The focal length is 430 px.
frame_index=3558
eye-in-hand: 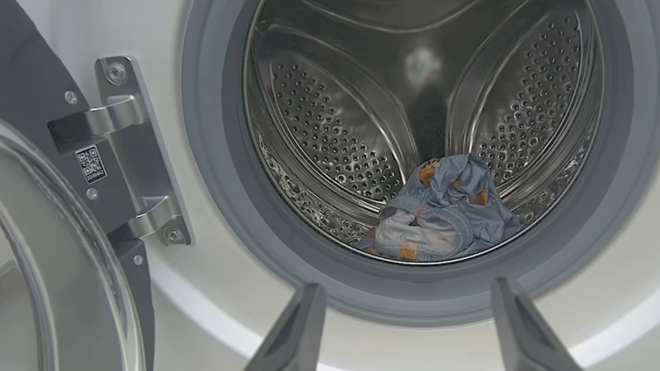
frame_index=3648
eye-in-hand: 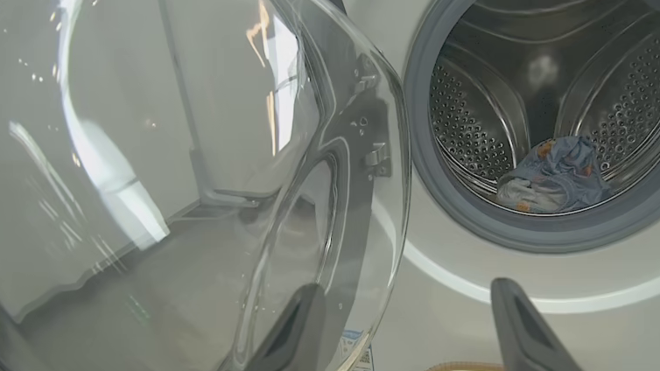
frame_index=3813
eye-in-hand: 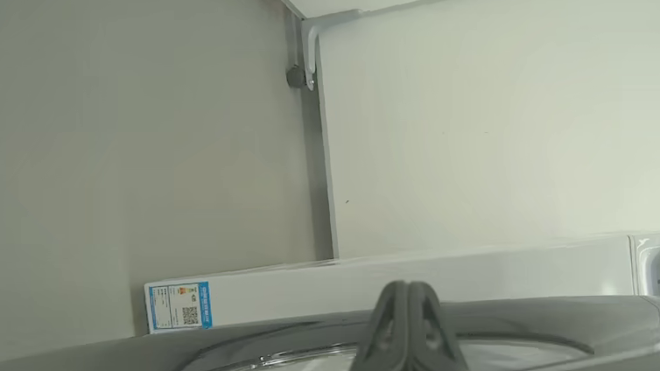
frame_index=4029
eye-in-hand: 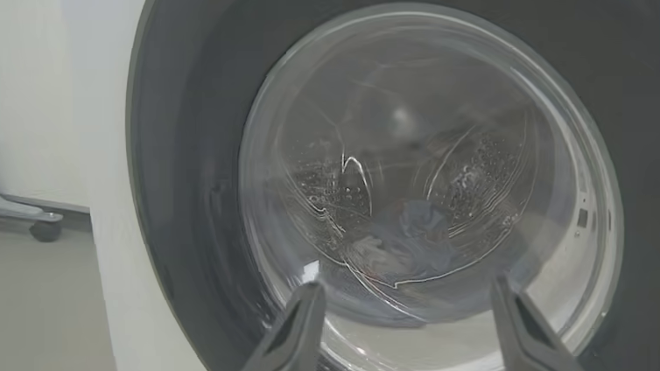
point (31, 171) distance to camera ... 996 mm
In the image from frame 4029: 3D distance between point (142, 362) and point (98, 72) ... 295 mm
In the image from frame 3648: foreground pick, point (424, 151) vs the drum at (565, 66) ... point (424, 151)
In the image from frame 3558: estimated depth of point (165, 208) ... 320 mm
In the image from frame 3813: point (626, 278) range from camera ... 398 mm
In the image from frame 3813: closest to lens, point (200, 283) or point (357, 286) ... point (357, 286)
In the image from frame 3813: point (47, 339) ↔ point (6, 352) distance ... 47 mm
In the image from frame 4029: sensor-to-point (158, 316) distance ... 432 mm
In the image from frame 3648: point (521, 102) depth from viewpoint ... 688 mm
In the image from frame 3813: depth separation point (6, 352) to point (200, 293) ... 99 mm
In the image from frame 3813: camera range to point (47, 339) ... 522 mm
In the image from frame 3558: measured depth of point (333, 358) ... 367 mm
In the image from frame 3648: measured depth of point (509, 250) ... 472 mm
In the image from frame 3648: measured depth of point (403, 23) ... 422 mm
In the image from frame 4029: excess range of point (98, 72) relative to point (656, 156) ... 149 mm
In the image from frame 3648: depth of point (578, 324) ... 458 mm
